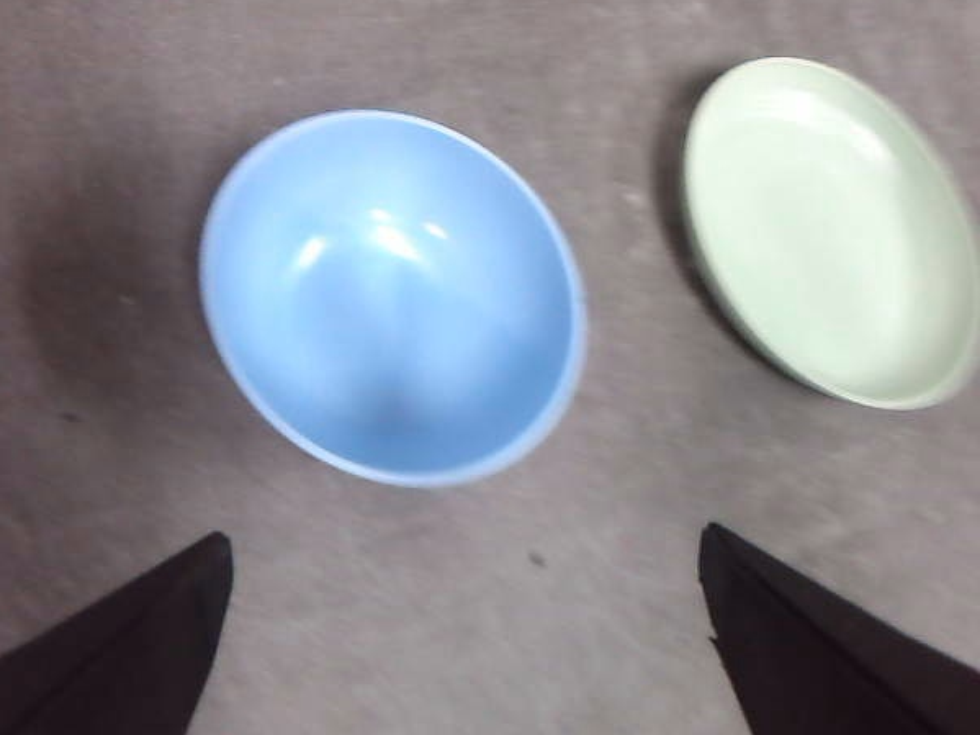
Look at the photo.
the blue bowl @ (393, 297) side-to-side offset from the jaws (cm; count right as positive):
-3.2
the green plate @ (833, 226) lateral side relative to the gripper:
right
